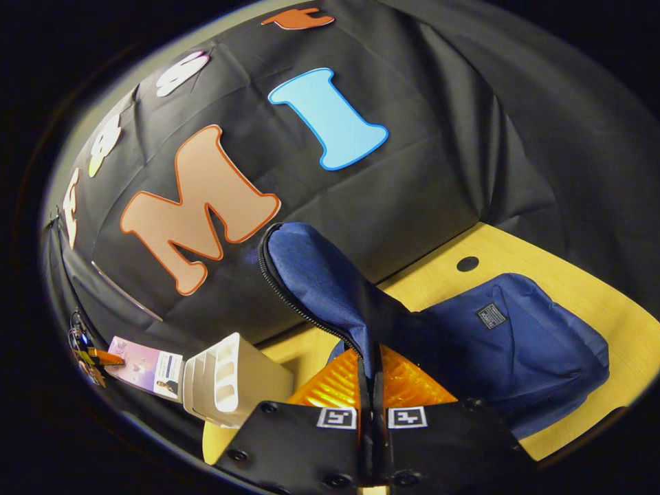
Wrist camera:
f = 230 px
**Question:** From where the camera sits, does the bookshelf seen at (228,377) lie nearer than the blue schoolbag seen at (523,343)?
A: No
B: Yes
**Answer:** A

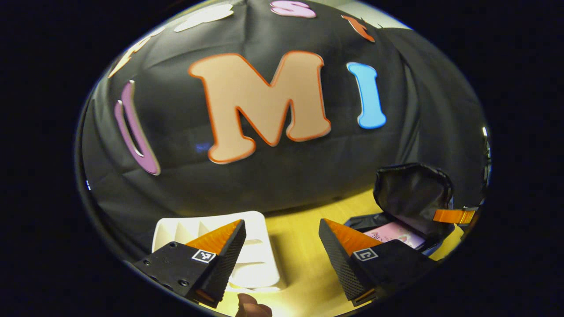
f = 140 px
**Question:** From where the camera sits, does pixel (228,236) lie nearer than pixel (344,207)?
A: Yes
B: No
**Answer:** A

